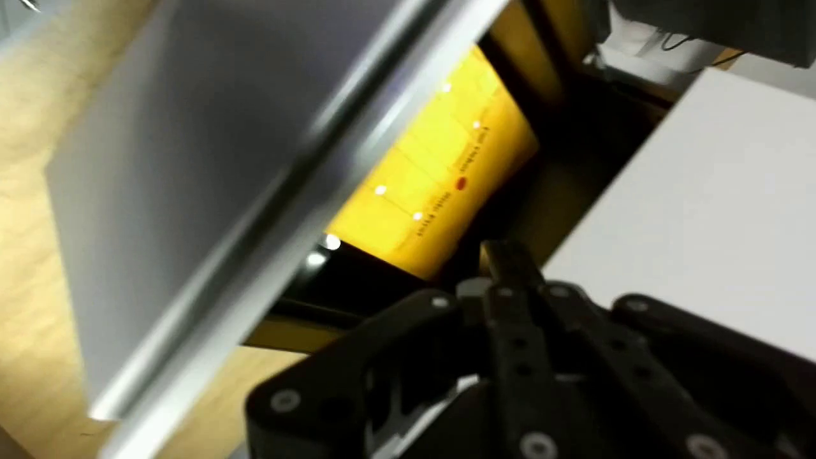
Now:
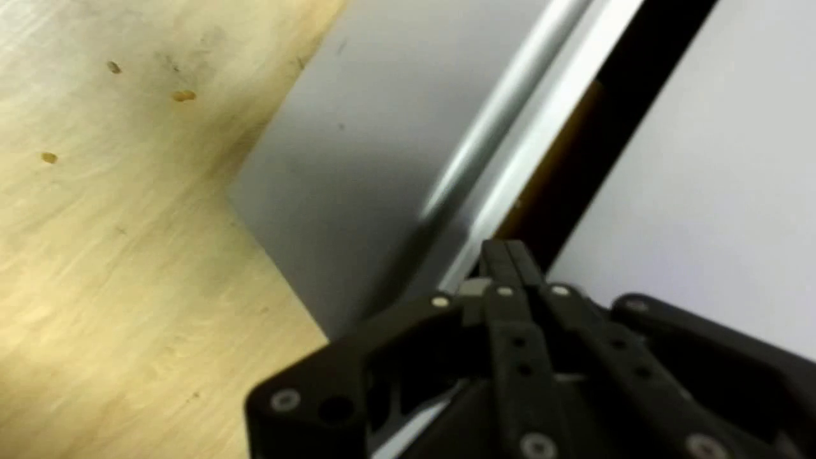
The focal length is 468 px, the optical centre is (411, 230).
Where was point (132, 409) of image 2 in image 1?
hidden
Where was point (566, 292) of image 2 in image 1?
on the gripper
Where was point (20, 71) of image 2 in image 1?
[24, 140]
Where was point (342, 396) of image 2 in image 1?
on the gripper
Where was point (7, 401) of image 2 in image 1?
[18, 394]
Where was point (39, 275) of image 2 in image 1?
[43, 299]
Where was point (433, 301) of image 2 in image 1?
on the gripper
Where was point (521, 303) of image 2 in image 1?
on the gripper
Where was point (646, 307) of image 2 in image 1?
on the gripper
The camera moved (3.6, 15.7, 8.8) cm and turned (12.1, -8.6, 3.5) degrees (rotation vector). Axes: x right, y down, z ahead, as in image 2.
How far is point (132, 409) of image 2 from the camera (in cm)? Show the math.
In image 1: hidden, so can't triangulate
Depth by eye ≈ 50.7 cm
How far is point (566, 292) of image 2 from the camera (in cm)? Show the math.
In image 1: it moves with the camera, so can't triangulate
Depth by eye ≈ 12.6 cm
